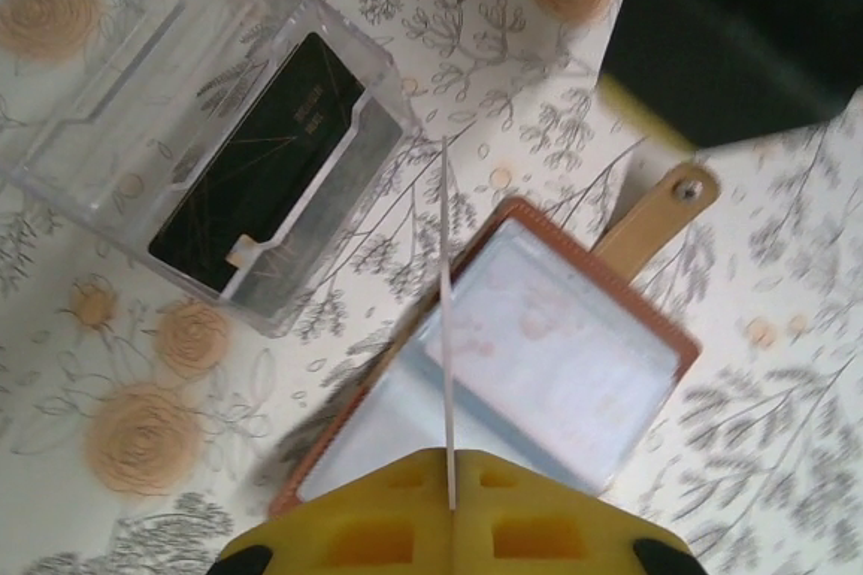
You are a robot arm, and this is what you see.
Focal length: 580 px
sideways + vertical offset from gripper axis to the dark card at (288,133)
(Unit: centimeters) 5.5 left and 2.5 up
what sideways move puts the gripper in line with the brown card holder at (686,190) (centimeters)? 9.7 right
Tell me how far into the scene the brown card holder at (686,190) sits, measured from the camera. (Unit: centimeters) 23.6
Determine the axial distance between the fingertips and the dark card at (288,133). (Unit: centimeters) 13.0
